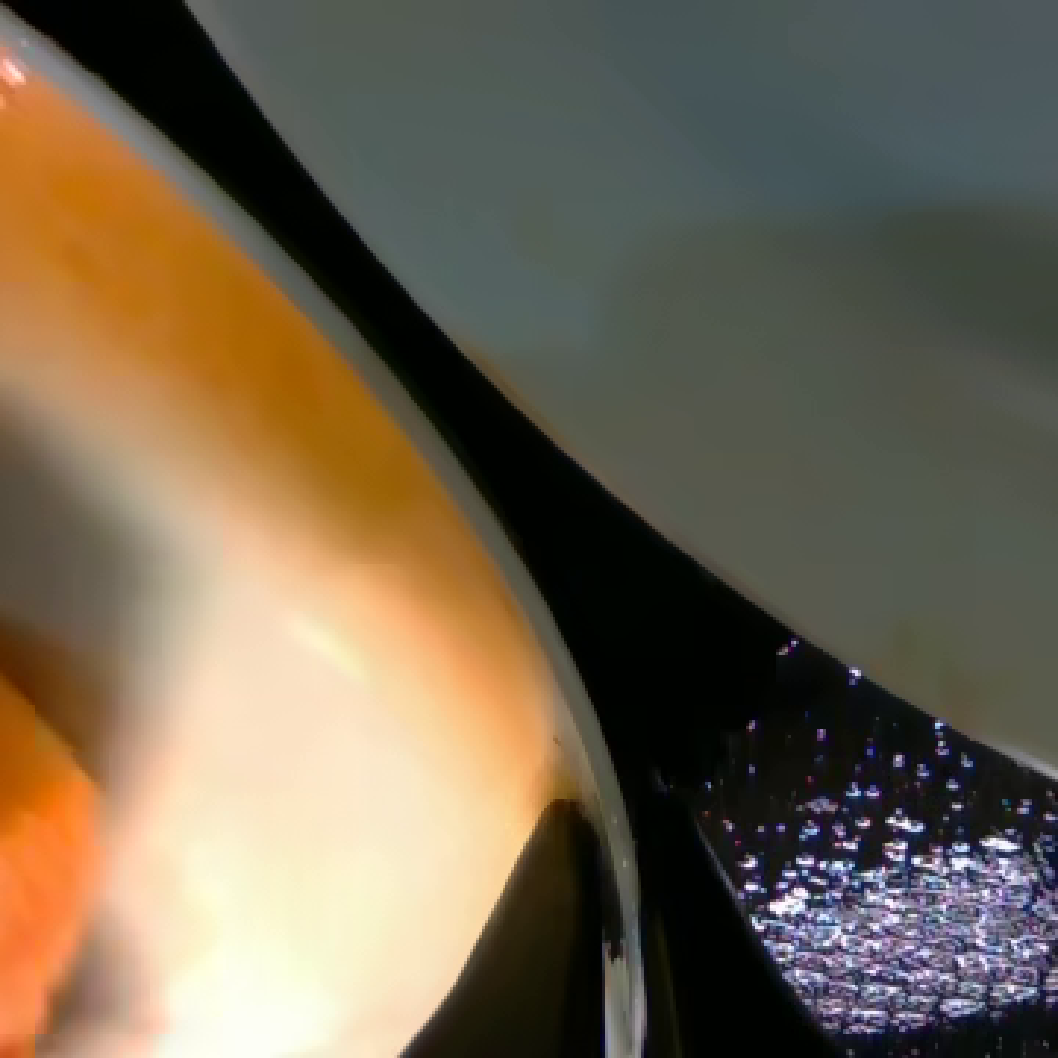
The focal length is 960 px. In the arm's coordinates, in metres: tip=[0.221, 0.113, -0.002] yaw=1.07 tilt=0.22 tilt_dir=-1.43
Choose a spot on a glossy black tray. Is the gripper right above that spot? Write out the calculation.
Glossy black tray: pixel (924, 865)
Spot straight below the gripper: (605, 802)
Offset right in the picture ≈ 0.034 m
Offset up in the picture ≈ -0.002 m
Picture right, in the arm's axes = (cos(yaw), sin(yaw)) = (cos(1.07), sin(1.07)) = (0.480, 0.877)
Picture up, in the arm's axes = (-sin(yaw), cos(yaw)) = (-0.877, 0.480)
Move = offset right × picture right + offset up × picture up = 0.034 × (0.480, 0.877) + (-0.002) × (-0.877, 0.480) = (0.018, 0.029) m
Goal = tip + move = (0.221, 0.113) + (0.018, 0.029) = (0.239, 0.142) m
Distance to move = √(0.018² + 0.029²) = 0.034 m
Lined up (within 0.02 m)? 0.034 ≥ 0.02, so no
